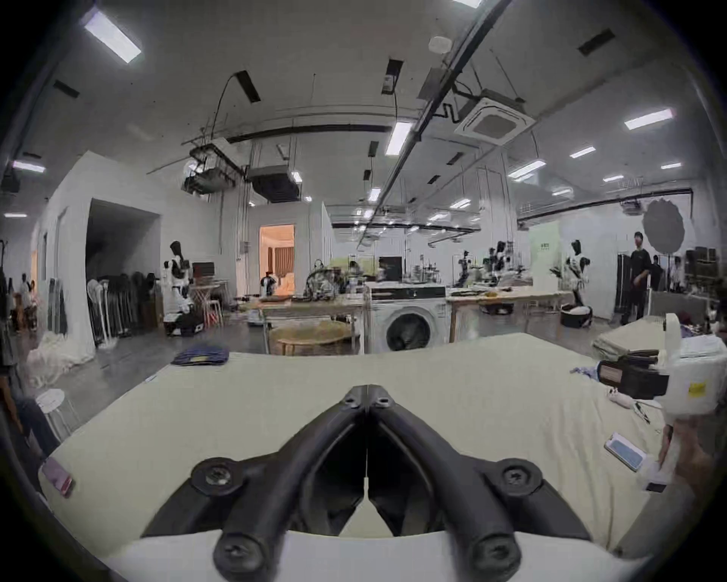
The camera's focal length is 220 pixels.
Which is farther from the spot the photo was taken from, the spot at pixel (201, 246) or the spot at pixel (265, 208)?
spot at pixel (265, 208)
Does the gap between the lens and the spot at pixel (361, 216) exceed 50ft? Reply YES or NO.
NO
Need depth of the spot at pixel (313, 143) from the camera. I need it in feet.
19.3
